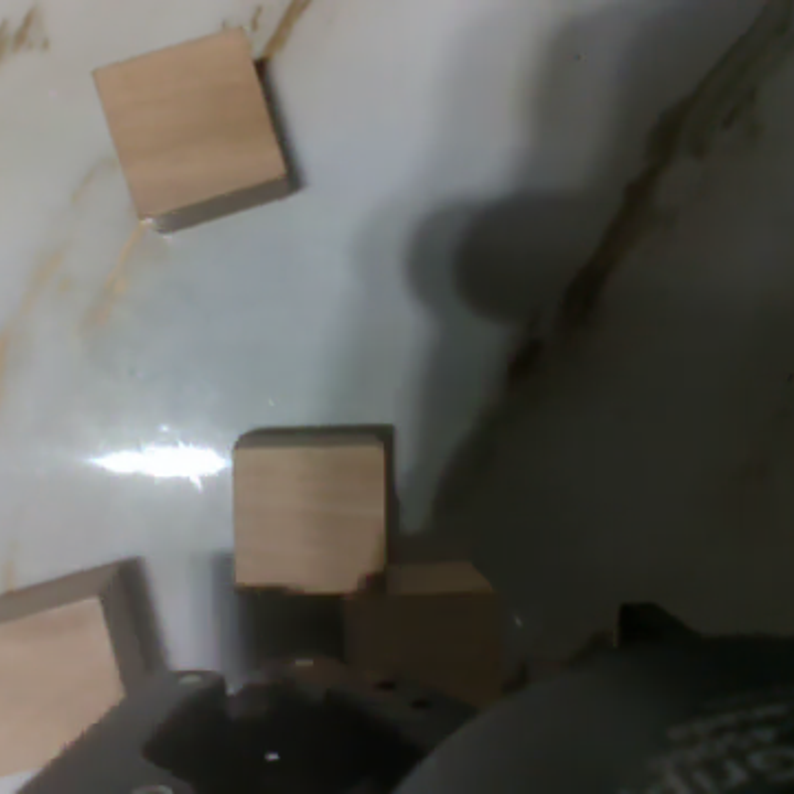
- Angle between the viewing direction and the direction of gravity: 6 degrees
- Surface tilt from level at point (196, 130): 2 degrees
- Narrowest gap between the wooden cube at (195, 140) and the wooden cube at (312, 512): 0.04 m
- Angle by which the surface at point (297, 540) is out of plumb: 86 degrees
